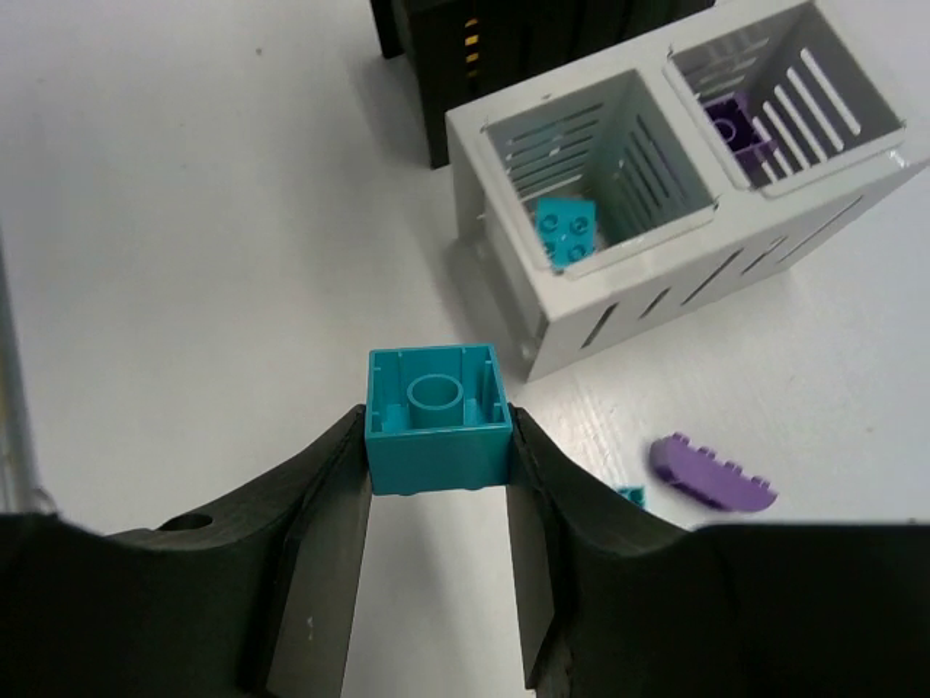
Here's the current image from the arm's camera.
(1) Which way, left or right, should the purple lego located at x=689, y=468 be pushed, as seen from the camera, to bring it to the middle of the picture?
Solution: left
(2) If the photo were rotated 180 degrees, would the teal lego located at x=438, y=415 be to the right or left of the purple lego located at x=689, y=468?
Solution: right
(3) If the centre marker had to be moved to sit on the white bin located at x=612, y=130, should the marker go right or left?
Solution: right
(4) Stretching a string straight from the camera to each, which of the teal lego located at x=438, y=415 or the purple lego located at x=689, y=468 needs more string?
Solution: the purple lego
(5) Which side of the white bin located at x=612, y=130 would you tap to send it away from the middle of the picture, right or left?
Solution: left
